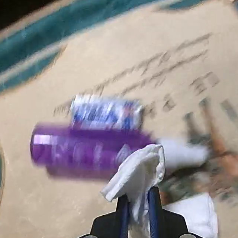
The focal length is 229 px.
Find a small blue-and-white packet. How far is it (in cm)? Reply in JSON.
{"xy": [104, 112], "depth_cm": 17.3}
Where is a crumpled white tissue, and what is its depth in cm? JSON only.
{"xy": [140, 170], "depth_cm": 11.1}
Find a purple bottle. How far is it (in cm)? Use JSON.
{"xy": [80, 151], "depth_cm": 14.9}
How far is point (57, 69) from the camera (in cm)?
19.6
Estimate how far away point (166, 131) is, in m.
0.19
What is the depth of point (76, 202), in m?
0.17
